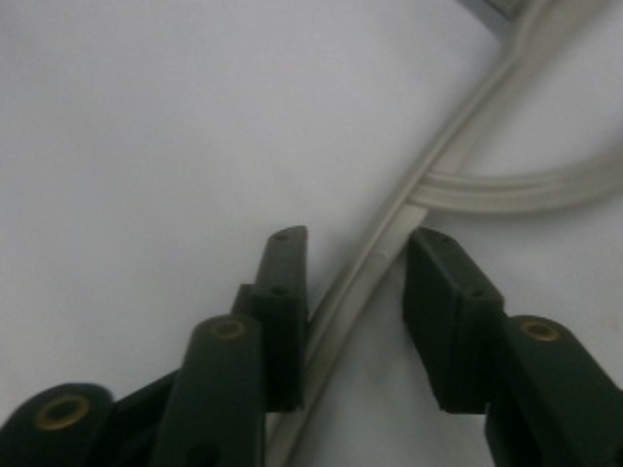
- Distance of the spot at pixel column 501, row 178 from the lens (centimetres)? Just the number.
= 11.0
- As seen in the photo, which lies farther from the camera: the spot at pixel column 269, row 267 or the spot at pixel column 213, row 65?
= spot at pixel column 213, row 65
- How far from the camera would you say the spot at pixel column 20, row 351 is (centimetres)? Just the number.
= 12.0
